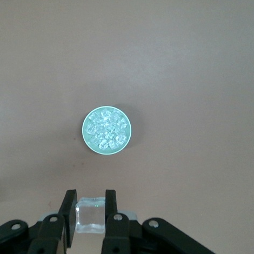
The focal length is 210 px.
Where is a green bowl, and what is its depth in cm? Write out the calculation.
Location: (86, 129)
Edges: (89, 147), (124, 112)
Apparent size = √((124 − 89)² + (147 − 112)²) = 49 px
True size ≈ 13.8 cm
Depth = focal length × true size ÷ apparent size = 210 × 13.8 ÷ 49 = 59.1 cm
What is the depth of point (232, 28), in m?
0.569
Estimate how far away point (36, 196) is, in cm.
66.4
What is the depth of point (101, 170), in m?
0.643
